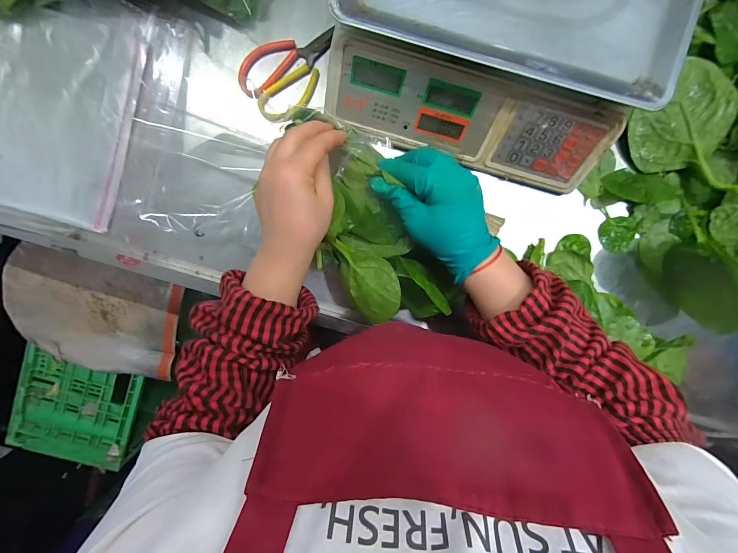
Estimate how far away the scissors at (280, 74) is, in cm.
40.4
